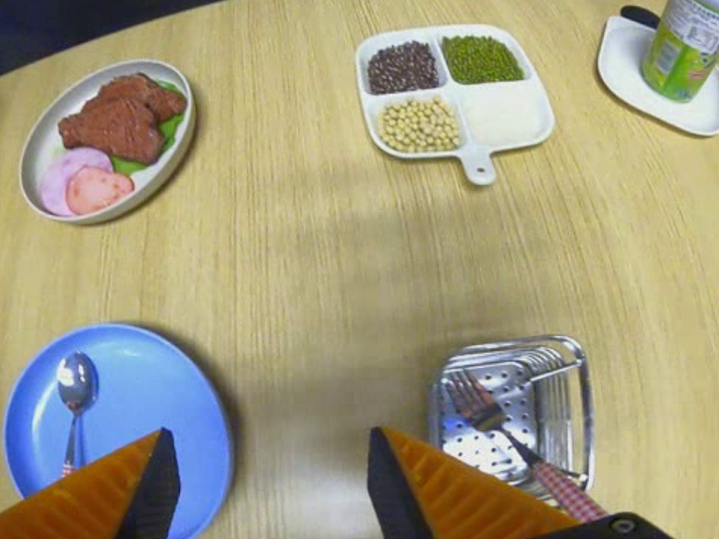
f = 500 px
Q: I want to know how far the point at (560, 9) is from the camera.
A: 16.9in.
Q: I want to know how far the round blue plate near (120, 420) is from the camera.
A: 13.0in.
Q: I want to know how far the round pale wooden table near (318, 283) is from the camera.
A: 14.1in.
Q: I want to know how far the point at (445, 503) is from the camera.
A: 4.0in.
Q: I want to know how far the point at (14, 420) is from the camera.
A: 12.3in.
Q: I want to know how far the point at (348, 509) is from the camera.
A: 11.7in.
